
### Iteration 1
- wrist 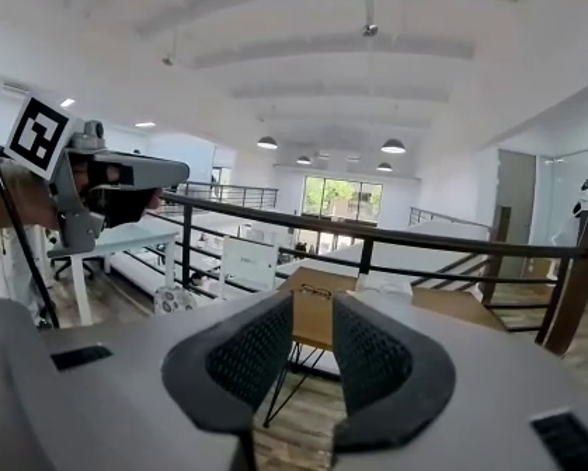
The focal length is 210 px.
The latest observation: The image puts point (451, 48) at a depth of 207 centimetres.

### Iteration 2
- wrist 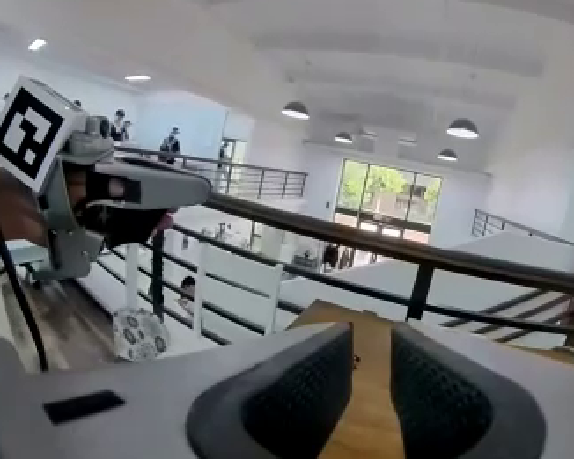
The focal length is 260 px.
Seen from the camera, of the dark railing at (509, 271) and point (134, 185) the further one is the dark railing at (509, 271).
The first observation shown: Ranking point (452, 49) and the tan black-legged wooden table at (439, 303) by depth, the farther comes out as point (452, 49).
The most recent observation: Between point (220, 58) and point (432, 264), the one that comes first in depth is point (432, 264).
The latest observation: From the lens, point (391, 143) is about 663 centimetres away.
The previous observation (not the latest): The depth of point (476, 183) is 290 centimetres.
